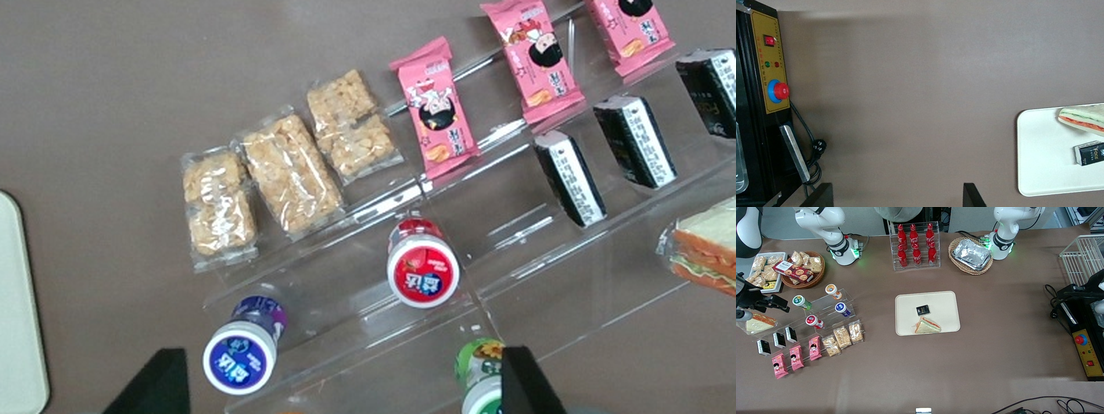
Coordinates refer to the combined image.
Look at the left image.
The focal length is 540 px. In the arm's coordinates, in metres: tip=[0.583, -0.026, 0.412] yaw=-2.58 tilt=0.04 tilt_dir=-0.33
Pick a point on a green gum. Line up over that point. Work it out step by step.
Green gum: at (484, 389)
Spot straight below the gripper: (384, 180)
Error right in the image ≈ 0.072 m
Error up in the image ≈ -0.119 m
Image right, in the arm's axes = (cos(yaw), sin(yaw)) = (cos(-2.58), sin(-2.58)) = (-0.846, -0.533)
Image up, in the arm's axes = (-sin(yaw), cos(yaw)) = (0.533, -0.846)
Move = error right × image right + error up × image up = 0.072 × (-0.846, -0.533) + (-0.119) × (0.533, -0.846) = (-0.124, 0.062) m
New position = tip + move = (0.583, -0.026) + (-0.124, 0.062) = (0.459, 0.036) m
Length of the move = √((-0.124)² + 0.062²) = 0.139 m
Lined up before moving (within 0.02 m)? 0.139 ≥ 0.02, so no
